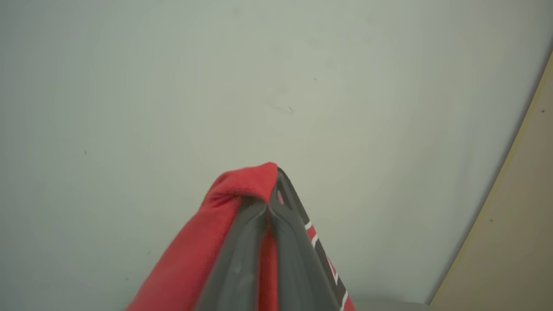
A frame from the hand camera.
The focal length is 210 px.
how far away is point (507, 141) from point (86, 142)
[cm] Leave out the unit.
131.2
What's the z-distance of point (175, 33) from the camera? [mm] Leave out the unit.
445
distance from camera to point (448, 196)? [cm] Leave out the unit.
74.5
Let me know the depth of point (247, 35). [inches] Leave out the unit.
18.6
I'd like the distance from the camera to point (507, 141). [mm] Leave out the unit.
732
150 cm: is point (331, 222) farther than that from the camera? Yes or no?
no
